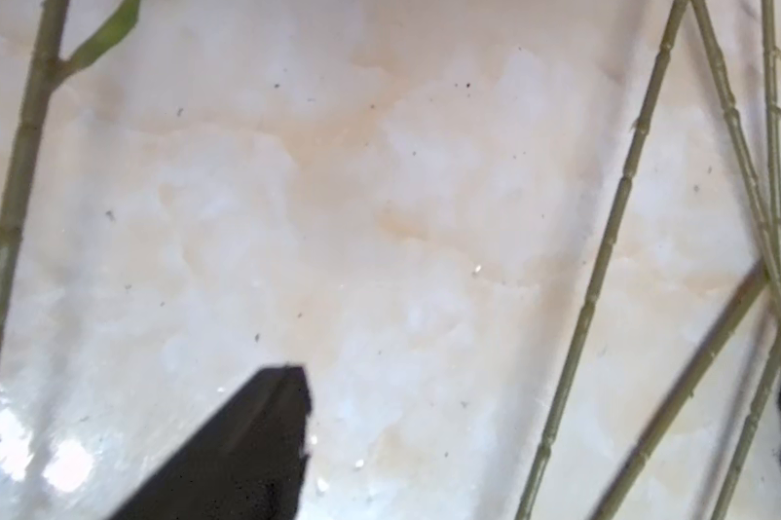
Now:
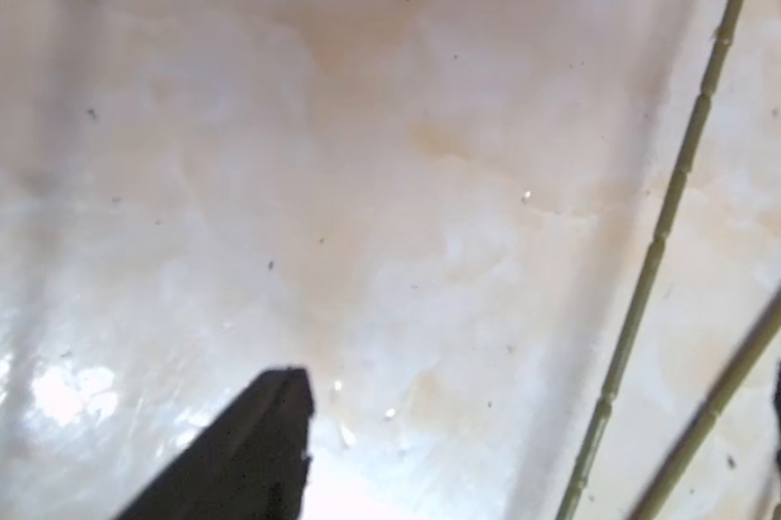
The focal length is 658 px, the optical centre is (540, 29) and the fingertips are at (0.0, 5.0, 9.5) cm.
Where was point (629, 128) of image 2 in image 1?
[566, 207]
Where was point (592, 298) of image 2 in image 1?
[537, 357]
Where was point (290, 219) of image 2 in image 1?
[274, 297]
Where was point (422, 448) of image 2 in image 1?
[386, 494]
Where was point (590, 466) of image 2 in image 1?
[532, 505]
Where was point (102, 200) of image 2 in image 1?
[117, 287]
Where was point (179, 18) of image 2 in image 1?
[183, 133]
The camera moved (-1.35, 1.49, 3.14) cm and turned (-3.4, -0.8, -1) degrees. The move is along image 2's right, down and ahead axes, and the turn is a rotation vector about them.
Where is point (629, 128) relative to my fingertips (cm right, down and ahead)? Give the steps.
Match in image 1: (566, 207)
Lens distortion: small
With the camera's turn undone = (566, 207) rotated by (3.4, 0.8, 1) degrees = (572, 166)
Disparity in x = 572 - 629 = -57 px
Pixels from centre = 572 - 540 = 32 px
Depth = (focal length × move right - pixels from centre × move ahead) / disparity = (658 × (-1.35) - 32 × 3.14) / (-57) = (-888.3 - 100.48) / (-57) = -988.78 / (-57) = 17.3 cm
Right of the camera ≈ 2.3 cm
Down from the camera ≈ 2.4 cm
Offset = (right, down, depth) - fingertips = (2.3, 2.4, 17.3) - (0.0, 5.0, 9.5) = (2.3, -2.6, 7.8) cm
Is that point where the fingertips would close? no
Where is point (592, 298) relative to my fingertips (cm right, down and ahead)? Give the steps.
Match in image 1: (537, 357)
Lens distortion: small
With the camera's turn undone = (537, 357) rotated by (3.4, 0.8, 1) degrees = (541, 310)
Disparity in x = 541 - 592 = -51 px
Pixels from centre = 541 - 540 = 1 px
Depth = (focal length × move right - pixels from centre × move ahead) / disparity = (658 × (-1.35) - 1 × 3.14) / (-51) = (-888.3 - 3.14) / (-51) = -891.44 / (-51) = 17.5 cm
Right of the camera ≈ 1.4 cm
Down from the camera ≈ 6.7 cm
Offset = (right, down, depth) - fingertips = (1.4, 6.7, 17.5) - (0.0, 5.0, 9.5) = (1.4, 1.7, 8.0) cm
Is that point where the fingertips would close? no
